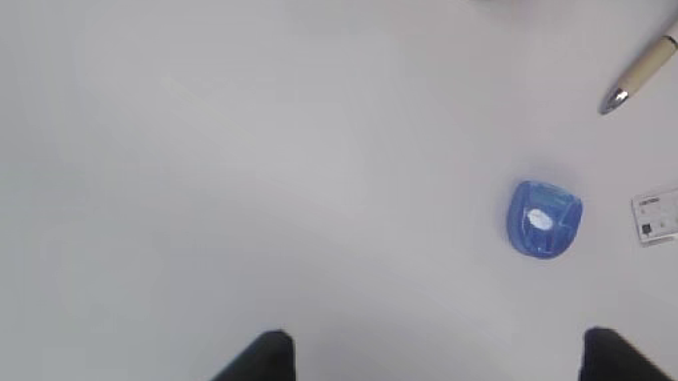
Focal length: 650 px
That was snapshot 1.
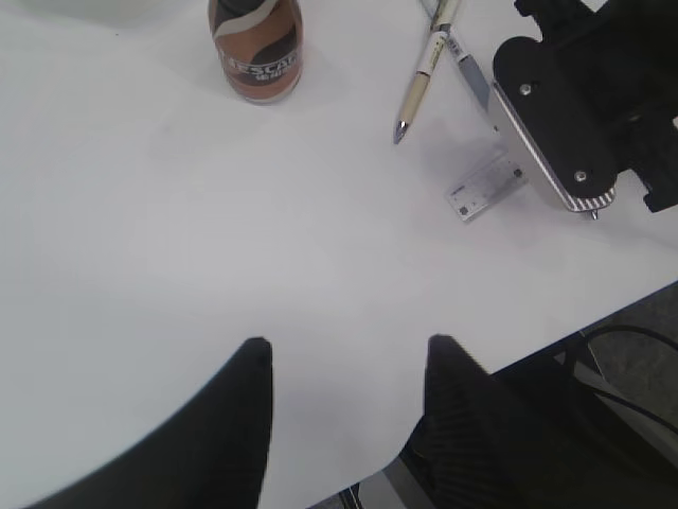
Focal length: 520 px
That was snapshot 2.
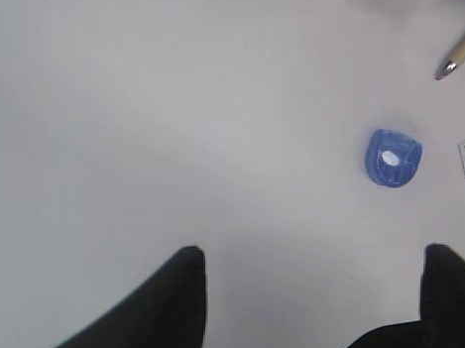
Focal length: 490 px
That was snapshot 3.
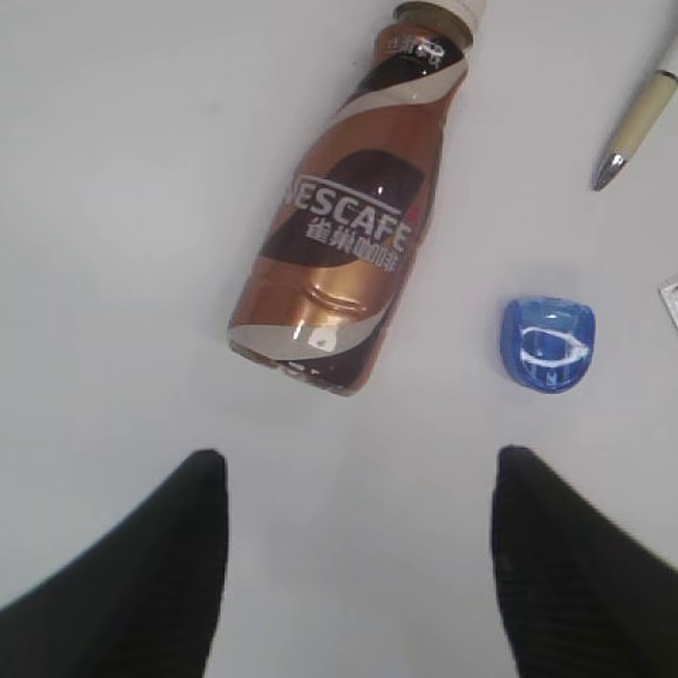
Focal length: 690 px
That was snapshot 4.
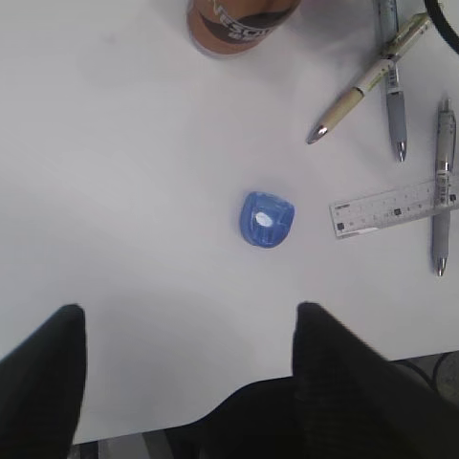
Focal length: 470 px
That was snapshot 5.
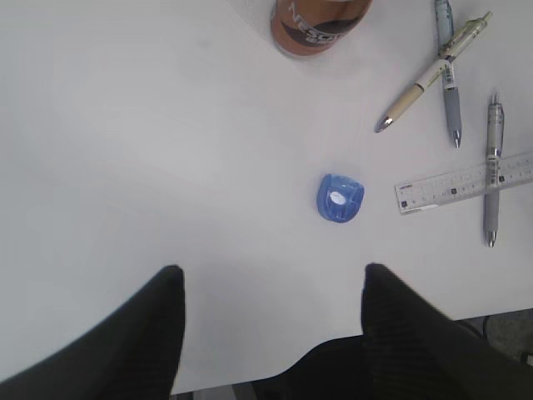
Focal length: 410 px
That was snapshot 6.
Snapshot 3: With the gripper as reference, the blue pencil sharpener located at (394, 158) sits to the right.
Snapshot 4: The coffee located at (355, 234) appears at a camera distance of 24.3 cm.
